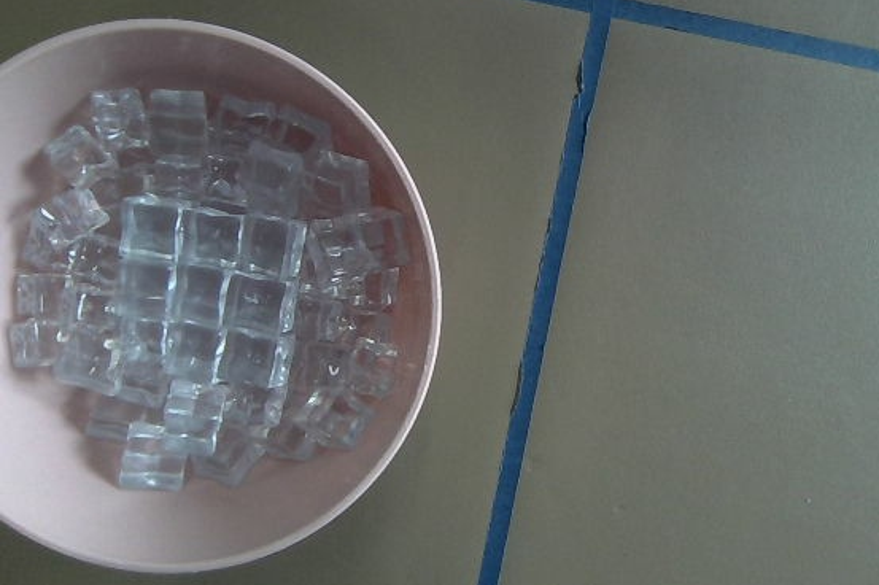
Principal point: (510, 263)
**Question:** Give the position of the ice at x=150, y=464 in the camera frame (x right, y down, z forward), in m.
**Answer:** (-0.153, 0.086, 0.312)

